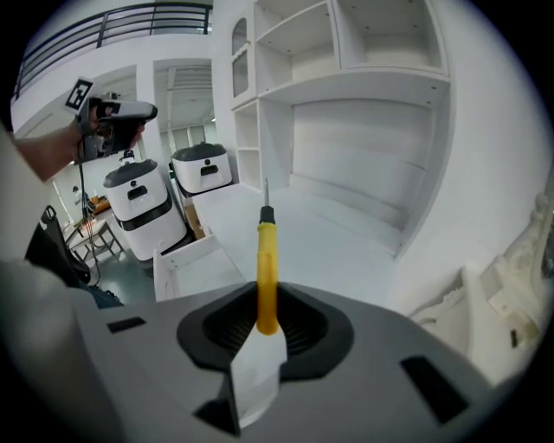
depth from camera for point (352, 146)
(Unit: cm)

49.5 cm

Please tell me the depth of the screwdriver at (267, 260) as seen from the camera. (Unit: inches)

4.5 in

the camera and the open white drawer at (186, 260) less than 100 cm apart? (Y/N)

Y

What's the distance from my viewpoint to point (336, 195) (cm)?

64.5 cm

